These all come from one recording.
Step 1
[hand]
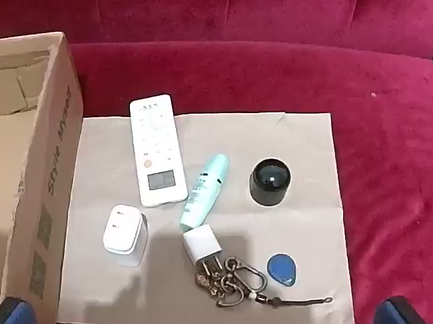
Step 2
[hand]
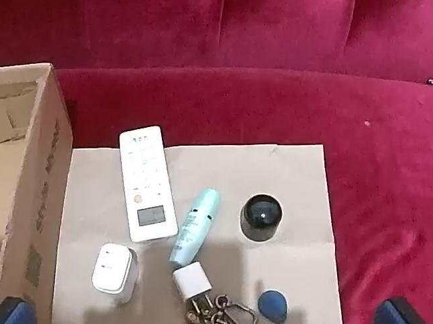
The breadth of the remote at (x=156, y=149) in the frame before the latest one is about 4.8 cm.
